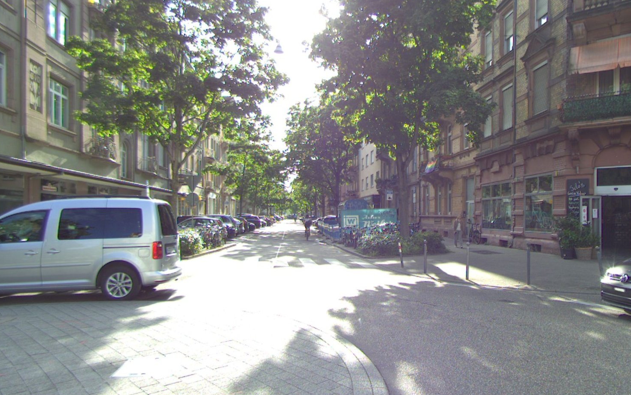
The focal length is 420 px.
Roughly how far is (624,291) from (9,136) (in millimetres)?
18972

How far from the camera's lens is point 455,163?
24873mm

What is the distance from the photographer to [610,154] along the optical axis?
45.6 ft

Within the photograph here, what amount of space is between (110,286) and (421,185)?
27.1 metres

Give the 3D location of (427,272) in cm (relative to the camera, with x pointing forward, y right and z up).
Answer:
(1148, 314, -201)

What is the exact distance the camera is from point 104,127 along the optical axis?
65.5 feet

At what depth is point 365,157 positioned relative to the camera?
56065 mm

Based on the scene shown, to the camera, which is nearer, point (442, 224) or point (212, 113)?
point (212, 113)

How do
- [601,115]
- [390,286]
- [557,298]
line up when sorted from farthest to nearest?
[601,115]
[390,286]
[557,298]

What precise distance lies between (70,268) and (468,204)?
20.6 metres

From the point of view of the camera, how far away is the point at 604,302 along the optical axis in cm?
654

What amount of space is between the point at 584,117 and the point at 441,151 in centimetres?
1233

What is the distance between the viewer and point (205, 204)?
5197 cm

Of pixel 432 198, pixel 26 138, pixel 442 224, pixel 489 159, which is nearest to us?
pixel 26 138

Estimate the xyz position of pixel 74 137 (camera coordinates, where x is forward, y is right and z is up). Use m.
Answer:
(21.03, -11.14, 2.65)

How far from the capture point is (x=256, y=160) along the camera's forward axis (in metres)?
37.5

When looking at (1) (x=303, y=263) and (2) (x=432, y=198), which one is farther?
(2) (x=432, y=198)

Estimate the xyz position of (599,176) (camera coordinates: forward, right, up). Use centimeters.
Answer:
(1412, 1008, 74)

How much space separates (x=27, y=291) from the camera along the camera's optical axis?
8576 millimetres

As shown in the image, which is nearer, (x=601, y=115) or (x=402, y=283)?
(x=402, y=283)

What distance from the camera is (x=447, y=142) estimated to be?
27543 mm

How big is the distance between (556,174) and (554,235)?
2184 millimetres

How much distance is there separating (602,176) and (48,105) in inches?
875
